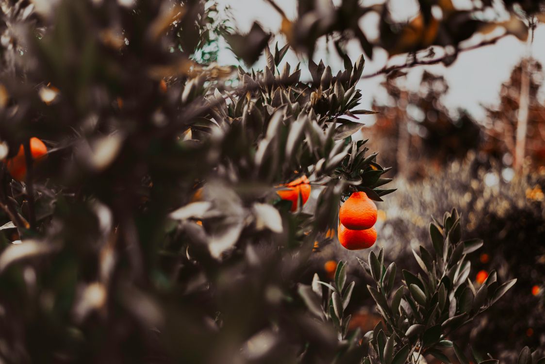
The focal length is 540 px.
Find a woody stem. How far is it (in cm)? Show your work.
Position in the image: (29, 183)
Edge pixels: (27, 139), (32, 228)
Apparent span = √((32 − 27)² + (228 − 139)²) = 89 px
Physical span ≈ 13.3 cm
Distance from the camera = focal length × physical span / apparent span = 540 × 13.3 / 89 = 80.7 cm
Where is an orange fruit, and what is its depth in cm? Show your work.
Position in the image: (21, 159)
Edge pixels: (10, 173), (42, 141)
Apparent span = √((42 − 10)² + (173 − 141)²) = 45 px
Physical span ≈ 7.2 cm
Distance from the camera = focal length × physical span / apparent span = 540 × 7.2 / 45 = 86.4 cm
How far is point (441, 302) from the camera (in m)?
1.085
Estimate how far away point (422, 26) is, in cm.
59.8
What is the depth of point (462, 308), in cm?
109.7
